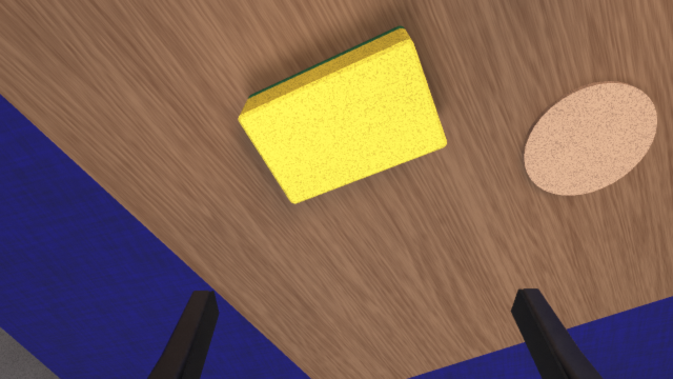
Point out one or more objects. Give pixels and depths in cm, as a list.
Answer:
- sponge [345, 117]: 24.6 cm
- coaster [589, 138]: 29.0 cm

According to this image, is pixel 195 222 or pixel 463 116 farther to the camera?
pixel 195 222

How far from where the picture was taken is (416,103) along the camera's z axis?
9.48 inches

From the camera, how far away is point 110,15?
24.8cm

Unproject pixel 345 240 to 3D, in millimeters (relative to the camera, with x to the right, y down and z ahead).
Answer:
(8, 44, 350)

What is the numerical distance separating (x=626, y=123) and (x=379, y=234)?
19.8 cm

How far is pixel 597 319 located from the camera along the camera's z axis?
409 millimetres

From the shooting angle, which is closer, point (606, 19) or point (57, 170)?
point (606, 19)

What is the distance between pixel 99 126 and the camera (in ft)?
0.951

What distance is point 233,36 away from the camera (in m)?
0.255

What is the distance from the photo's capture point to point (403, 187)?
1.046ft

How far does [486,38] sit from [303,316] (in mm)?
299

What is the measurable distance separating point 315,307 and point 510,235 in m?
0.195

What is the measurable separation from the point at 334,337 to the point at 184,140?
0.257 m

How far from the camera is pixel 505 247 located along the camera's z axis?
0.354 metres

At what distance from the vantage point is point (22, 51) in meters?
0.260

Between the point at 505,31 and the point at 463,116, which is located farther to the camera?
the point at 463,116

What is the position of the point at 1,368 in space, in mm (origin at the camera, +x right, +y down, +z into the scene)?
(-425, 227, 510)
